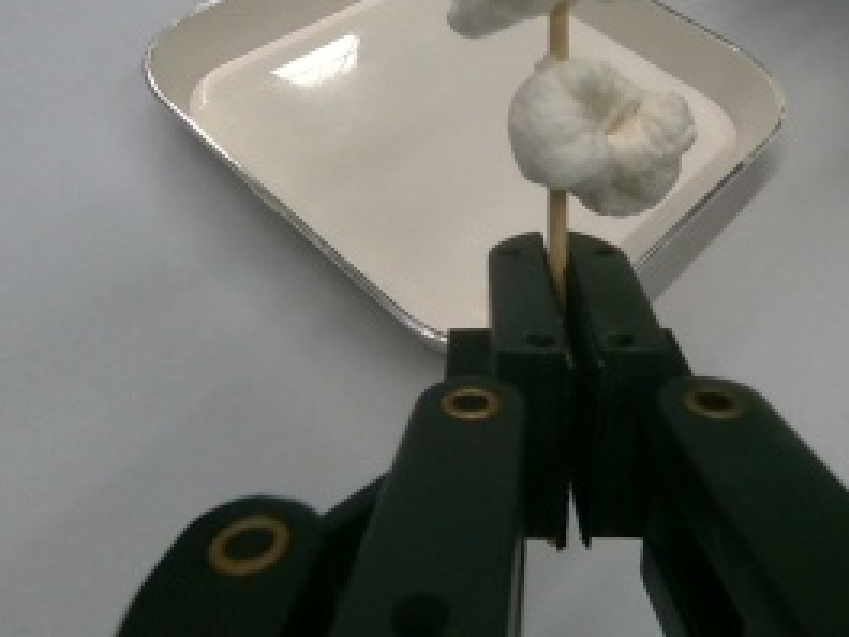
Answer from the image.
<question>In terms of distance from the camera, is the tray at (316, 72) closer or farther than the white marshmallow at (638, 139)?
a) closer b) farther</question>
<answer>b</answer>
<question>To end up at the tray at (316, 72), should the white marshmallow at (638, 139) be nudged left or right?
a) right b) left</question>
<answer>b</answer>
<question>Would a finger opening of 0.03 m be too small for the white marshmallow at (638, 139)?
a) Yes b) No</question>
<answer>b</answer>
